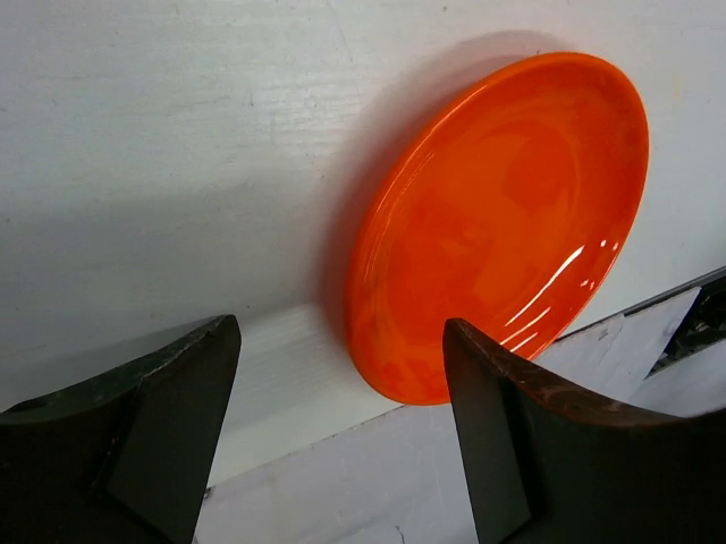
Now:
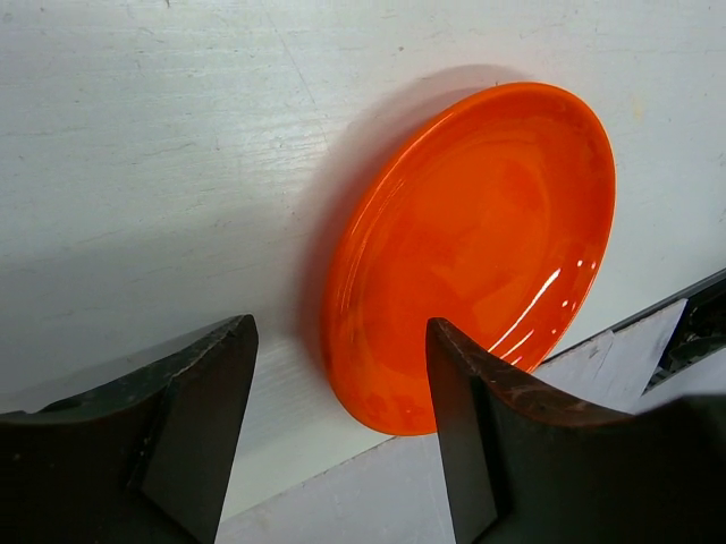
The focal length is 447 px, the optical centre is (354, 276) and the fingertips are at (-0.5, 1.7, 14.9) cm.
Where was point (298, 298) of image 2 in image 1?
[323, 263]
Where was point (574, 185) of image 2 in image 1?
[605, 163]
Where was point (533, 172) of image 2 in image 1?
[563, 151]
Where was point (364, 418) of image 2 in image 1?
[380, 387]
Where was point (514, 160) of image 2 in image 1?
[545, 137]
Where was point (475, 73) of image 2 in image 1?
[518, 39]
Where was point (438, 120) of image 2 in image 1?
[478, 87]
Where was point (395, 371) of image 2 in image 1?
[411, 341]
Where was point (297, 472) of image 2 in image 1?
[308, 434]
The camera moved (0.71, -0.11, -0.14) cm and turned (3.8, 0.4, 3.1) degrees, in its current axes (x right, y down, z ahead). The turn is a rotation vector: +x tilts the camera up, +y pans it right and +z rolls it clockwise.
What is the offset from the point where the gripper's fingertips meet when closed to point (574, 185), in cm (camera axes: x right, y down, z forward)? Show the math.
In image 1: (605, 163)
Lens distortion: small
Without the rotation = (605, 163) rotated by (-3.8, -0.4, -3.1) degrees = (592, 181)
Disparity in x = 592 - 574 = 18 px
Pixels from centre = 592 - 354 = 238 px
Depth = (focal length * move right - pixels from centre * move ahead) / disparity = (447 * 0.71 - 238 * (-0.14)) / 18 = (317.37 - (-33.32)) / 18 = 350.69 / 18 = 19.5 cm
Right of the camera ≈ 9.8 cm
Down from the camera ≈ -4.0 cm
From the fingertips = (right, down, depth) - fingertips = (9.8, -4.0, 19.5) - (-0.5, 1.7, 14.9) = (10.3, -5.7, 4.6) cm
If I closed now, would that point be between the fingertips? no
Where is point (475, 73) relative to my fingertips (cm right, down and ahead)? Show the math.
In image 1: (518, 39)
Lens distortion: small
Without the rotation = (518, 39) rotated by (-3.8, -0.4, -3.1) degrees = (497, 68)
Disparity in x = 497 - 475 = 22 px
Pixels from centre = 497 - 354 = 143 px
Depth = (focal length * move right - pixels from centre * move ahead) / disparity = (447 * 0.71 - 143 * (-0.14)) / 22 = (317.37 - (-20.02)) / 22 = 337.39 / 22 = 15.3 cm
Right of the camera = (x - centre x) * depth / focal length = (475 - 354) * 15.3 / 447 = 4.1 cm
Down from the camera = (y - centre y) * depth / focal length = (73 - 276) * 15.3 / 447 = -6.9 cm
From the fingertips = (right, down, depth) - fingertips = (4.1, -6.9, 15.3) - (-0.5, 1.7, 14.9) = (4.6, -8.6, 0.4) cm
If I closed now, would that point be between the fingertips? no
